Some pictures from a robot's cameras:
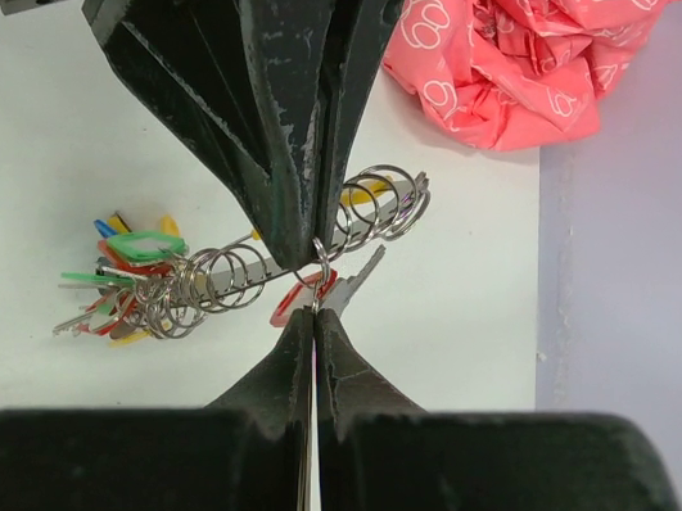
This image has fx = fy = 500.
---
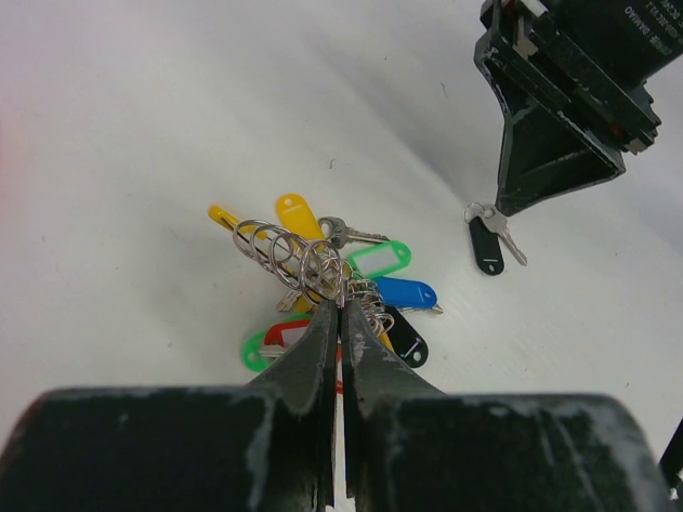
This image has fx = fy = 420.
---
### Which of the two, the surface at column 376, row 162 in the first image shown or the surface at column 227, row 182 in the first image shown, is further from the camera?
Between the surface at column 227, row 182 in the first image shown and the surface at column 376, row 162 in the first image shown, the one that lies farther from the camera is the surface at column 376, row 162 in the first image shown.

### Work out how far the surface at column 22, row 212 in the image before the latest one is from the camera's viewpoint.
The depth of the surface at column 22, row 212 in the image before the latest one is 256 millimetres.

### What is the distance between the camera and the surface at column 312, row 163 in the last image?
The surface at column 312, row 163 in the last image sits 312 millimetres from the camera.

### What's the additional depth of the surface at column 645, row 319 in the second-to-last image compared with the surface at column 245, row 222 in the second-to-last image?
From the camera, the surface at column 645, row 319 in the second-to-last image is more distant than the surface at column 245, row 222 in the second-to-last image by 232 millimetres.

